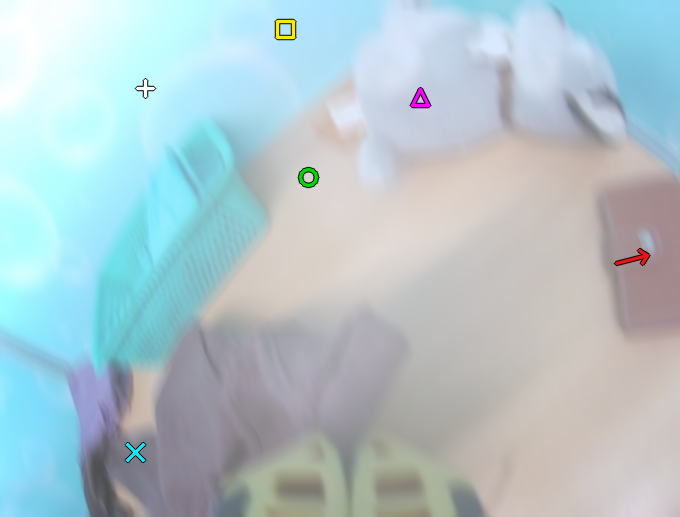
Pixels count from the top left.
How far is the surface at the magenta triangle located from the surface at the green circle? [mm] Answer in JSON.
{"answer_mm": 214}

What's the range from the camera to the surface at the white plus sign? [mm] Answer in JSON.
{"answer_mm": 439}

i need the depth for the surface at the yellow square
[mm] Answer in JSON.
{"answer_mm": 461}

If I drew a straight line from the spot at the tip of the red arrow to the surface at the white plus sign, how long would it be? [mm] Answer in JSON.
{"answer_mm": 642}

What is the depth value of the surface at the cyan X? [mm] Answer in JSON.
{"answer_mm": 397}

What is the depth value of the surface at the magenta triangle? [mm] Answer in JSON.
{"answer_mm": 246}

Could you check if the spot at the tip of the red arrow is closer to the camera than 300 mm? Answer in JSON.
{"answer": true}

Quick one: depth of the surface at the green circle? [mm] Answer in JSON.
{"answer_mm": 432}

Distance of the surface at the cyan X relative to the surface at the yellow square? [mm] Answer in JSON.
{"answer_mm": 688}

